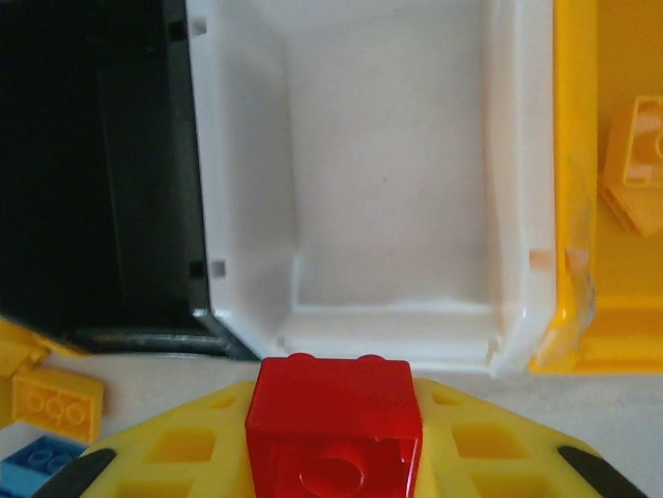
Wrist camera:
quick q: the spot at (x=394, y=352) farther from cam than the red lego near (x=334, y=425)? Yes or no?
yes
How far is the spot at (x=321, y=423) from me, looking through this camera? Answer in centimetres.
6.8 centimetres
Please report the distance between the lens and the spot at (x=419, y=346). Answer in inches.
6.9 inches
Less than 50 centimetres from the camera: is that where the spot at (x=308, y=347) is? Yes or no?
yes
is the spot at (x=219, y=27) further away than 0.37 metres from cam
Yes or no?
no
